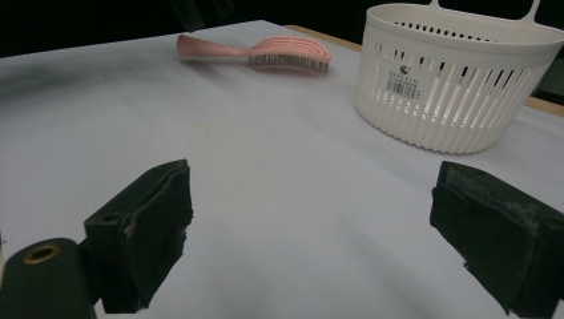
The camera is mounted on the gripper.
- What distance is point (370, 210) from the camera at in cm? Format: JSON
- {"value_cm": 20.8}
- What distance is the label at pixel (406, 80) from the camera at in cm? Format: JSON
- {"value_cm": 24.5}
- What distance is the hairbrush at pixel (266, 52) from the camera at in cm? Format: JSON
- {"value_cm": 40.4}
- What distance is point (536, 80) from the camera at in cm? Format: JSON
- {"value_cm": 23.1}
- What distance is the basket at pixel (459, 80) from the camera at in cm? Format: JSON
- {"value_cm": 22.7}
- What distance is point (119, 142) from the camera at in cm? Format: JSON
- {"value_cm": 27.0}
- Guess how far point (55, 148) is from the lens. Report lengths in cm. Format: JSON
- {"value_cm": 26.1}
